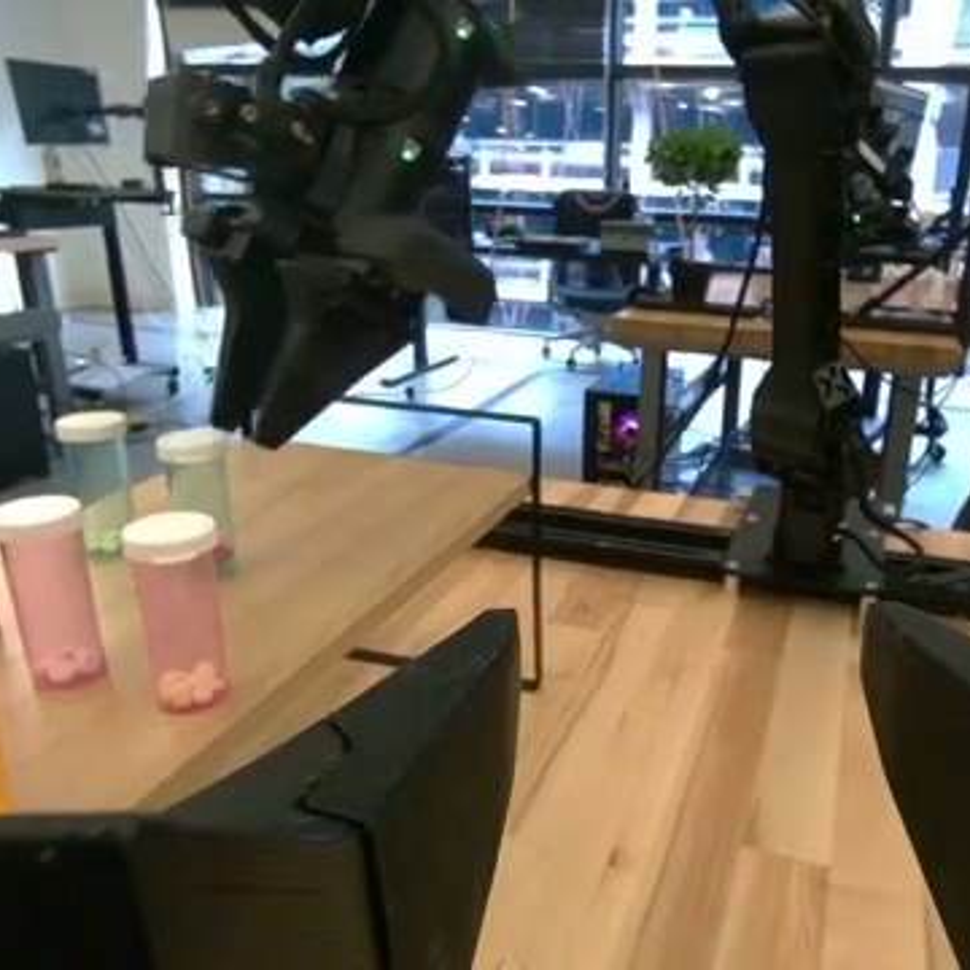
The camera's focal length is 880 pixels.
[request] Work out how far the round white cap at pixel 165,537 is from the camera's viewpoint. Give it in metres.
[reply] 0.266 metres from the camera.
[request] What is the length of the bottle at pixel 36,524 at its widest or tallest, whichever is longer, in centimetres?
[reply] Roughly 6.6 centimetres at its longest.
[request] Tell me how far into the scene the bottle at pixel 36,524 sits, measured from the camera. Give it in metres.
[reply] Close to 0.278 metres.
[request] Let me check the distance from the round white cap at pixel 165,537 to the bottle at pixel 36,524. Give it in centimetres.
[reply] Around 5.0 centimetres, point to point.
